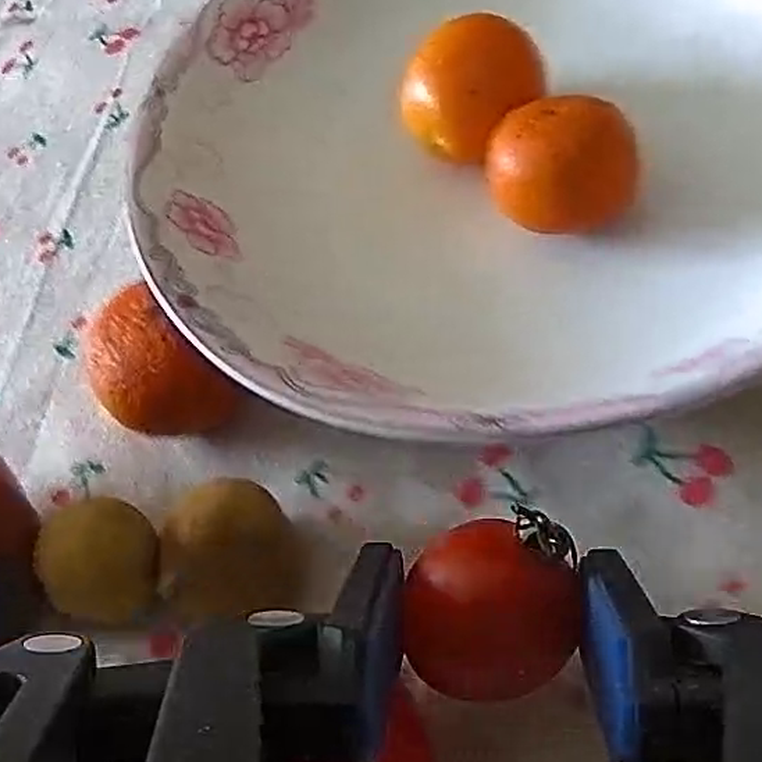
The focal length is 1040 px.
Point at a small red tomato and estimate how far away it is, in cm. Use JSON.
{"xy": [491, 606], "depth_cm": 12.6}
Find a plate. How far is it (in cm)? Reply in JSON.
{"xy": [244, 237], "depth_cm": 21.8}
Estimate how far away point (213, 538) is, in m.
0.175
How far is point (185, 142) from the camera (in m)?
0.225
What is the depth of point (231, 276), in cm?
20.6
